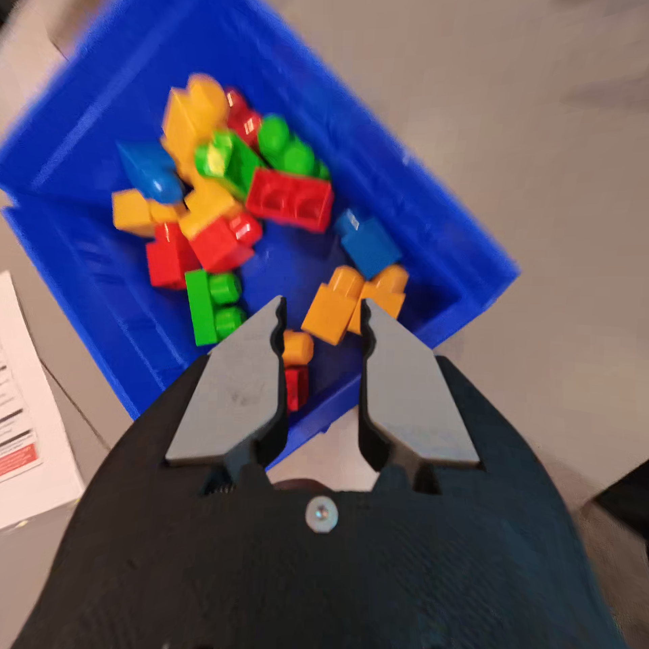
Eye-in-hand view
I'd like the distance from the camera to the point at (424, 209). Reply in plain English. The distance between the lens and the point at (424, 209) is 146 mm.
I'd like the distance from the camera to the blue plastic bin near (439, 217). Reply in plain English. The distance between the lens and the blue plastic bin near (439, 217) is 140 mm.
I'd like the distance from the camera to the orange single-stud block near (333, 309). Reply in plain English. The distance between the lens and the orange single-stud block near (333, 309) is 206 mm.
I'd like the distance from the camera to the point at (419, 229). Reply in plain English. The distance between the lens and the point at (419, 229) is 164 mm.
I'd like the distance from the camera to the point at (24, 643). Reply in plain English. The distance between the lens and the point at (24, 643) is 39 mm.
